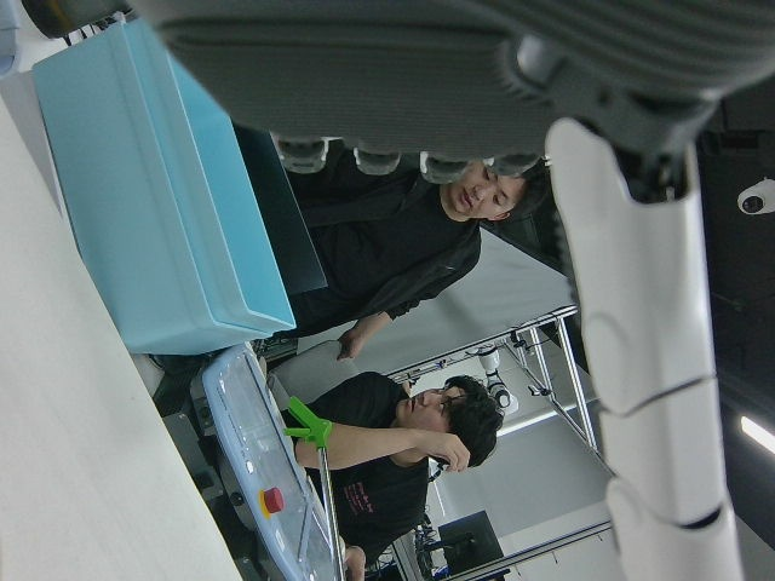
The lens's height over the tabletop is 0.24 m.
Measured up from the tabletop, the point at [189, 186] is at 0.10 m.
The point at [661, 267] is 0.28 m above the tabletop.
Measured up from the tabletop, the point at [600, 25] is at 0.27 m.
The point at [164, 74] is 0.11 m above the tabletop.
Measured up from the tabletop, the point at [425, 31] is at 0.26 m.
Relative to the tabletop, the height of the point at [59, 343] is 0.00 m.
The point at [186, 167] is 0.11 m above the tabletop.
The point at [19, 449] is 0.00 m above the tabletop.
